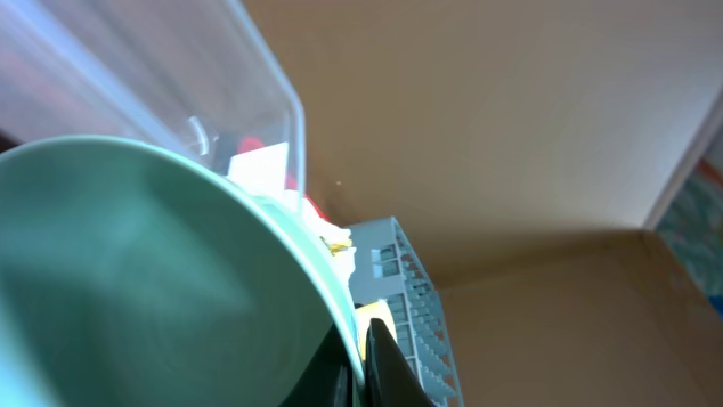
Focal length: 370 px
**What depth does the camera see the spot at (368,279) at?**
640 mm

**farther from camera: the spot at (390,359) or the spot at (476,59)?**
The spot at (476,59)

**Need depth of the spot at (51,41) from the camera.**
242 mm

**From the camera, how far is the spot at (512,230)?**
1014 mm

**What's the depth of the spot at (139,122) in this frame?**
295 mm

**How much is the distance from the spot at (550,352) to the spot at (368,279)?**
728 mm

**I want to know how far the spot at (550,352) is from the camera.**
1047 mm

